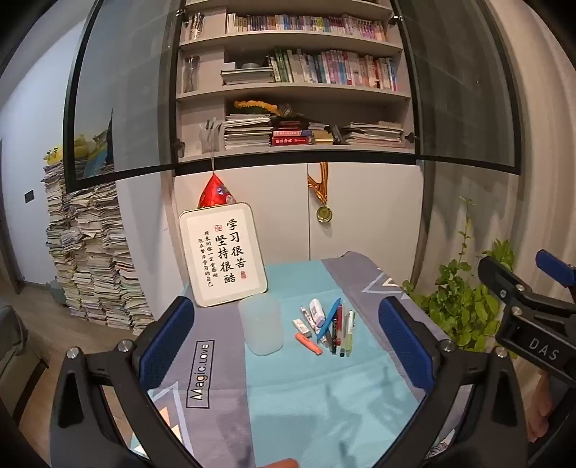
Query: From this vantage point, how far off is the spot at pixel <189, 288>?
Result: approximately 566 millimetres
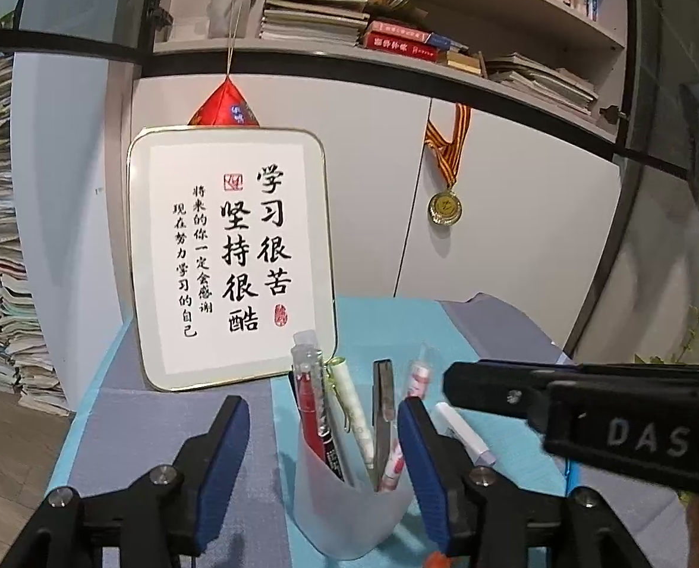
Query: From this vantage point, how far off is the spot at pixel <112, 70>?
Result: approximately 416 millimetres
